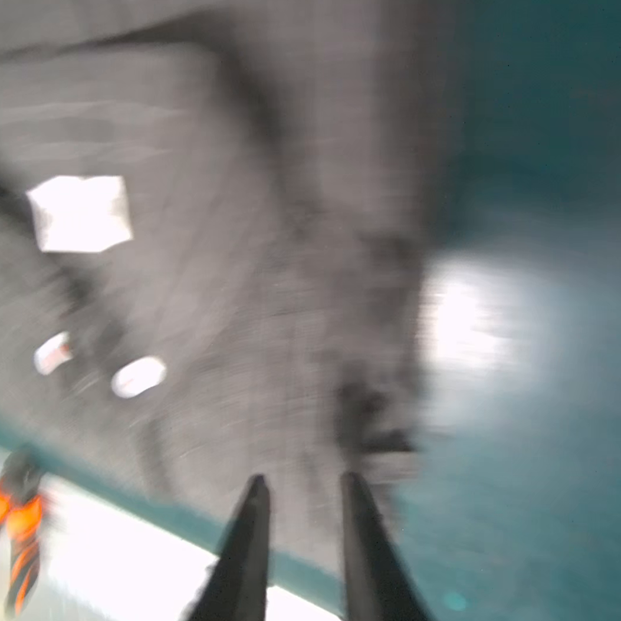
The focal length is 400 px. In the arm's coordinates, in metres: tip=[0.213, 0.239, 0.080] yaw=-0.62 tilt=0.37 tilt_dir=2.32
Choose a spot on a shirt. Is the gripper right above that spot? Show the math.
Shirt: pixel (178, 143)
Going straight down, the gripper lands at: (345, 358)
Gap right in the image ≈ -0.046 m
Gap up in the image ≈ 0.071 m
Image right, in the arm's axes = (cos(yaw), sin(yaw)) = (cos(-0.62), sin(-0.62)) = (0.814, -0.581)
Image up, in the arm's axes = (-sin(yaw), cos(yaw)) = (0.581, 0.814)
Move = gap right · image right + gap up · image up = -0.046 · (0.814, -0.581) + 0.071 · (0.581, 0.814) = (0.004, 0.085) m
New position = tip + move = (0.213, 0.239) + (0.004, 0.085) = (0.217, 0.324) m
Length of the move = √(0.004² + 0.085²) = 0.085 m
Lined up (within 0.02 m)? 0.085 ≥ 0.02, so no
